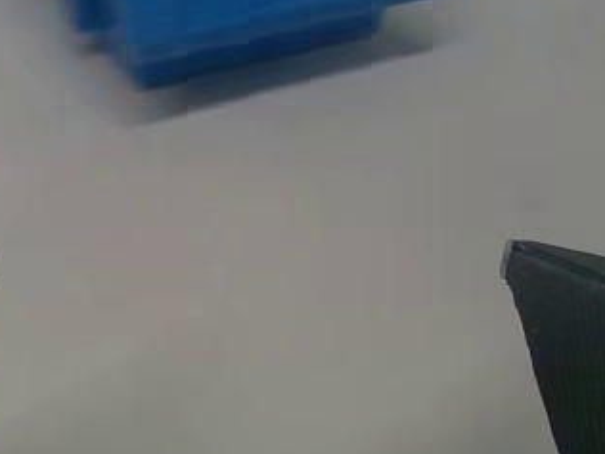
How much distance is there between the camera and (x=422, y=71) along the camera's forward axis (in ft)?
0.822

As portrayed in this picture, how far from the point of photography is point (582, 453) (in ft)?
0.295

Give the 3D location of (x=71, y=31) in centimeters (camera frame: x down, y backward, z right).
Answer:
(-6.8, -25.2, -8.0)

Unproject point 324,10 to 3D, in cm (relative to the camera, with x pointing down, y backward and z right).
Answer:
(-6.8, -23.6, 0.6)

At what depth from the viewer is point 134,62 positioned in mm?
214

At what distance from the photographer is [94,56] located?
0.240 metres

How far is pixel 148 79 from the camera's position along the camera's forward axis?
0.225 meters

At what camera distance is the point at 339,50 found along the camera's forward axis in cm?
25.6

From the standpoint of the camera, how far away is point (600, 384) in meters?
0.086

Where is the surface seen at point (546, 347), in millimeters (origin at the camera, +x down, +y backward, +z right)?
(15, -98, 29)

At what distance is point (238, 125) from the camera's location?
0.218 meters

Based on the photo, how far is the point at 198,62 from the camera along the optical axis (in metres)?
0.232
